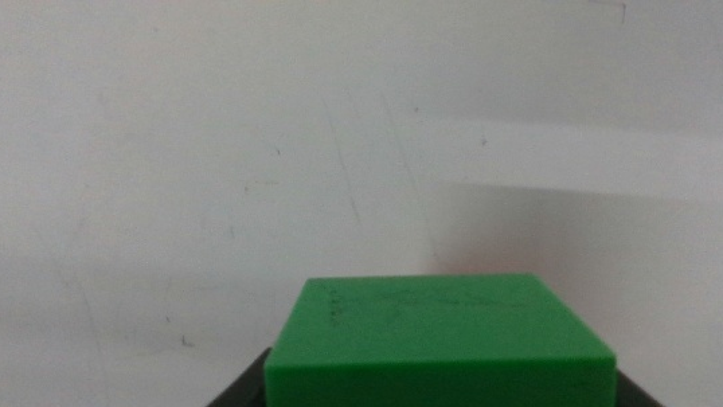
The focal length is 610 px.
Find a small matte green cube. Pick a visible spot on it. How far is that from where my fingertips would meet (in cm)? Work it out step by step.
Where the fingertips would meet: pixel (429, 402), depth ≈ 11.9 cm
Small matte green cube: pixel (441, 374), depth ≈ 10.4 cm
Ahead = object depth − fingertip depth = 10.4 − 11.9 = -1.5 cm
Right of the fingertips ≈ 0.1 cm
Down from the fingertips ≈ -0.9 cm
Straight-line distance = √(ahead² + right² + down²) = √((-1.5)² + 0.1² + (-0.9)²) = 1.8 cm
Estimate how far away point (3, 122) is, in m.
0.238
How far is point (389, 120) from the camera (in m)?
0.231
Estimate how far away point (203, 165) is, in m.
0.238
